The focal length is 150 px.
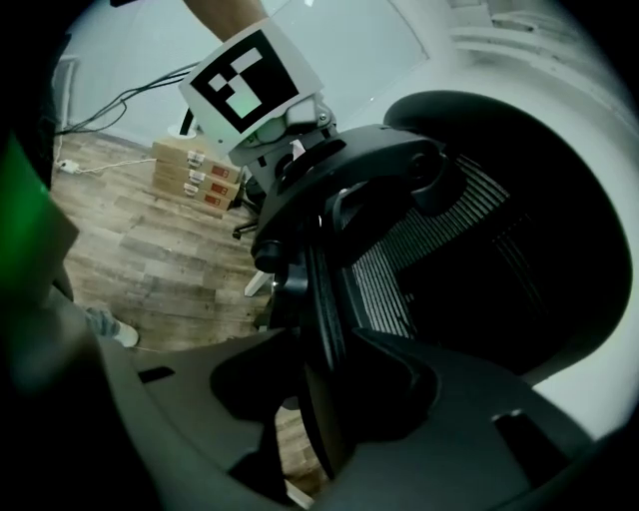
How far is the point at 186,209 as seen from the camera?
87.9 cm

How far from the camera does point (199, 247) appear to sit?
0.85 metres

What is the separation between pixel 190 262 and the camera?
766mm

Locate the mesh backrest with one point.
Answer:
[450,250]

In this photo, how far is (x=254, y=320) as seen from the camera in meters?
0.88

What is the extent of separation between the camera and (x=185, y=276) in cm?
70.9

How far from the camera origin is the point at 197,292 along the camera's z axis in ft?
2.37
